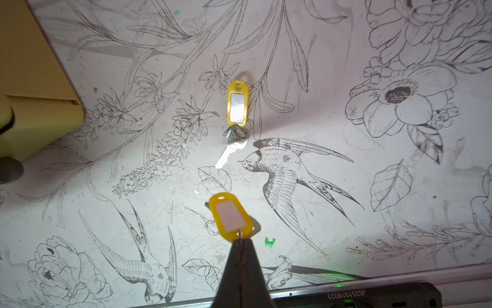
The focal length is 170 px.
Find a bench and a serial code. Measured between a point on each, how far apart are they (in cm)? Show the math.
Bench: at (345, 186), depth ≈ 19.6 cm
Serial code: at (345, 296), depth ≈ 21.4 cm
Offset across the image ≈ 13.1 cm
Depth offset = 21.4 − 19.6 = 1.8 cm
Straight-line distance = √(offset across the image² + depth offset²) = √(13.1² + 1.8²) = 13.2 cm
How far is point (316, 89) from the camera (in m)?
0.18
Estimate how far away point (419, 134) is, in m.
0.18
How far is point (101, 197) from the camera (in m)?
0.23
